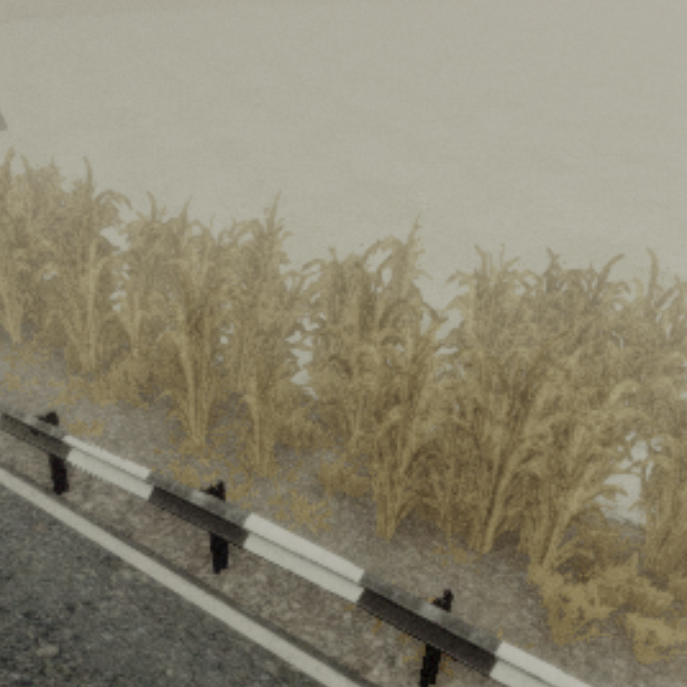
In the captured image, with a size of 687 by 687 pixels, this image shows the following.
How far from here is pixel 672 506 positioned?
7074mm

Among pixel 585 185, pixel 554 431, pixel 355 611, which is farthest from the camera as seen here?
pixel 585 185

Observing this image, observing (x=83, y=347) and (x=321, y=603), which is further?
(x=83, y=347)

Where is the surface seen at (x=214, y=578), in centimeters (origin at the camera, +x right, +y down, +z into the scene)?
(-109, 198, 662)

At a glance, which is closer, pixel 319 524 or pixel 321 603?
pixel 321 603

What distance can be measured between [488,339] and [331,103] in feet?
65.3

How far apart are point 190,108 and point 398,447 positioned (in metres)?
22.8

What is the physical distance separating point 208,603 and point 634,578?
3432mm

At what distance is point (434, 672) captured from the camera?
5724 millimetres

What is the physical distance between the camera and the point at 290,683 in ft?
18.0

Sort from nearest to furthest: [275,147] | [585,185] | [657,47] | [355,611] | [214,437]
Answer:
[355,611], [214,437], [585,185], [275,147], [657,47]

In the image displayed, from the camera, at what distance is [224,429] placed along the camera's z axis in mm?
8880

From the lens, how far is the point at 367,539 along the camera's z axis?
7.34m

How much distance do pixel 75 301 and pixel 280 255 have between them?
2678 mm

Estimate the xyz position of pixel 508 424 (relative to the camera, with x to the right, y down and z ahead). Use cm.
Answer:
(129, 70, 680)

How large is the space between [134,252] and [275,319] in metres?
3.28

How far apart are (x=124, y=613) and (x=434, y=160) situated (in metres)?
18.3

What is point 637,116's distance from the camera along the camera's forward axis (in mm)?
28061

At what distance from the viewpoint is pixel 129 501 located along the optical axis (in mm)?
7568

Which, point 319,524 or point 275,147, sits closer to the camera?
point 319,524

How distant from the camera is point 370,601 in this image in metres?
5.47
